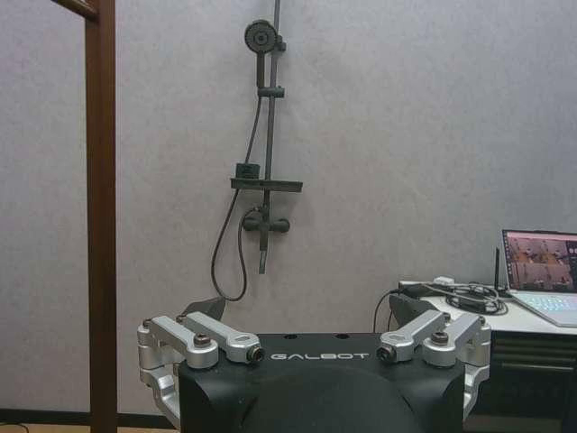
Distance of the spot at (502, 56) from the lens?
Approximately 1.40 metres

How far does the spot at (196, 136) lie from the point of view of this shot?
Approximately 1.42 metres

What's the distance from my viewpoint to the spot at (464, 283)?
Approximately 1.49 metres

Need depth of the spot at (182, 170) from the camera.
Approximately 1.43 metres

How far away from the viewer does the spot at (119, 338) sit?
Approximately 1.50 metres

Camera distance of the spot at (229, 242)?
Approximately 1.47 metres

